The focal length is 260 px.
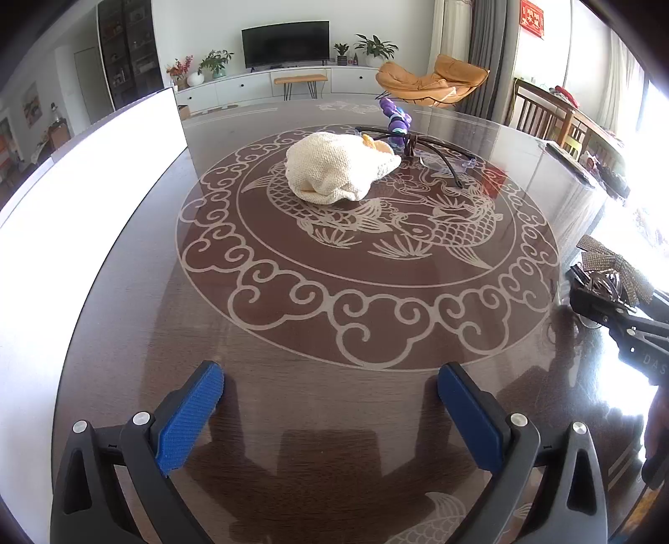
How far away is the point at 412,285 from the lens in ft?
0.47

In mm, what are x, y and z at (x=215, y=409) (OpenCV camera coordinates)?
(-52, 56, 103)

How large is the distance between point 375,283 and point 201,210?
15.4 centimetres

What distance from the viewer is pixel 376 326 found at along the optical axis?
0.424 feet

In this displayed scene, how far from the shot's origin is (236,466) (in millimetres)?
88

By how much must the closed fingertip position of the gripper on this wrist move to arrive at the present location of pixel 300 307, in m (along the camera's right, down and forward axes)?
(-0.015, -0.025, 0.006)

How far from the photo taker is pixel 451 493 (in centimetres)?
7.7

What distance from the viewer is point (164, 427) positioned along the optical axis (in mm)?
60

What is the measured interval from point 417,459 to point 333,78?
9.469 feet

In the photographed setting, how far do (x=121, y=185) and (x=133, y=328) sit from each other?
0.15m

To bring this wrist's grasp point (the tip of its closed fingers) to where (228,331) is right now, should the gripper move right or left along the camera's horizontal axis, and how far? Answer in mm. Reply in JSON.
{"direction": "left", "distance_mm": 52}

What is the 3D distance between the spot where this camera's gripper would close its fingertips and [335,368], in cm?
1.5

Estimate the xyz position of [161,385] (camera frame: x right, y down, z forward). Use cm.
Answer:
(-8.7, 5.0, 10.7)

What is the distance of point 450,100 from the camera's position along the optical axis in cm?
138.2

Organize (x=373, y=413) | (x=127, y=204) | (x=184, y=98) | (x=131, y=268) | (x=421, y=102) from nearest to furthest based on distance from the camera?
(x=373, y=413)
(x=131, y=268)
(x=127, y=204)
(x=421, y=102)
(x=184, y=98)

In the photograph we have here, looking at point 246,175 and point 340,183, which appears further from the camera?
point 246,175

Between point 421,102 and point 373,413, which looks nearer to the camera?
point 373,413

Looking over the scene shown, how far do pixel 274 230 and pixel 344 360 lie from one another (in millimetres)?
101

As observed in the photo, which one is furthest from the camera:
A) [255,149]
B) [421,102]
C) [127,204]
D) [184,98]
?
[184,98]

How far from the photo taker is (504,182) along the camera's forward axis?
0.23m

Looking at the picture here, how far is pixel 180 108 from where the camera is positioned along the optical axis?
183.9cm

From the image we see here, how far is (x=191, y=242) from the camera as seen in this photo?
0.17 metres

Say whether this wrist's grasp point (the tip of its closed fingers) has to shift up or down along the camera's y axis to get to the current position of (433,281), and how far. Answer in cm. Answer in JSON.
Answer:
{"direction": "up", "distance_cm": 3.9}

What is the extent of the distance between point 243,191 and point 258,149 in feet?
0.31

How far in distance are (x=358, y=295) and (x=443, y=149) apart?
0.26 meters

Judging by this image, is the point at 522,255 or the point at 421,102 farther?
the point at 421,102

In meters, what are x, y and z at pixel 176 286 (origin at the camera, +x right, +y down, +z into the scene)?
(-0.097, -0.001, 0.144)
